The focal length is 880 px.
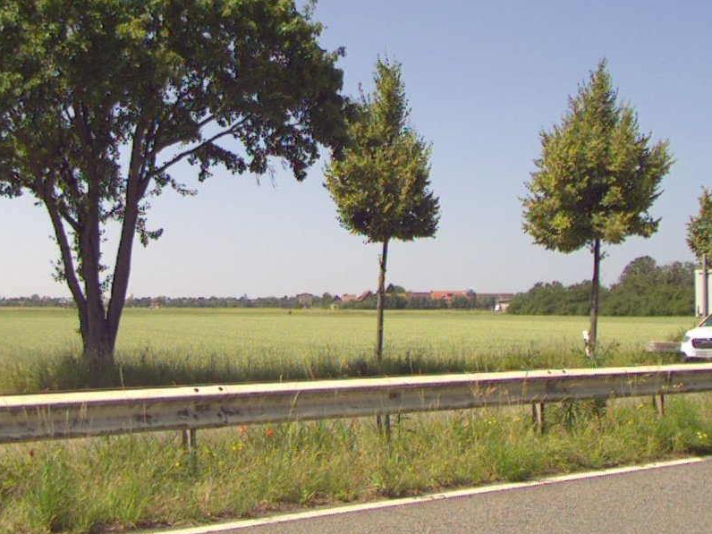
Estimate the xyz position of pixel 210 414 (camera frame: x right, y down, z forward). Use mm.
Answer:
(-1114, 1084, 6638)

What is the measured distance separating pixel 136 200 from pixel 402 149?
32.5 ft

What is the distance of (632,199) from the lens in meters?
33.8

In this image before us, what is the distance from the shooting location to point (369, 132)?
2781 cm

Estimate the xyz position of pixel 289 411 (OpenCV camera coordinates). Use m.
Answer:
(-0.55, 1.11, 7.11)

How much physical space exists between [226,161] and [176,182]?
154cm

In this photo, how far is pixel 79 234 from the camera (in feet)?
65.2

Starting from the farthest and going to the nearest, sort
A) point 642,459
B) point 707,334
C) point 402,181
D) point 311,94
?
point 402,181 → point 707,334 → point 311,94 → point 642,459

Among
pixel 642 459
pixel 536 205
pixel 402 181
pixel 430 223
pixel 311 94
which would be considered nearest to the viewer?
pixel 642 459

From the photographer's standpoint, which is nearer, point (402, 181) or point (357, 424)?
point (357, 424)

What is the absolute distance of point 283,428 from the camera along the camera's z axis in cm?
756

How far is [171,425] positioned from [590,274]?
98.5ft

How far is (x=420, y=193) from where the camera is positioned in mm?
28083

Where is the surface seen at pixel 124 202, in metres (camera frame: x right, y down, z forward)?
(-5.39, -1.46, 20.01)

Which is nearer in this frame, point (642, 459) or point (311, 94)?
point (642, 459)

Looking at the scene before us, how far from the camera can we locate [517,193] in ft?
116

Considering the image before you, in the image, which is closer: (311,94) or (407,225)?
(311,94)

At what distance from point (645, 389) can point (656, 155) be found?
2577 centimetres

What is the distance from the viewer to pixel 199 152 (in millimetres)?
21588

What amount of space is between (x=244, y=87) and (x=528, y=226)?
55.9 ft

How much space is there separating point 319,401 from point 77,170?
1693cm

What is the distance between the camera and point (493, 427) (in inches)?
304

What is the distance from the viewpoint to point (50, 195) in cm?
1874
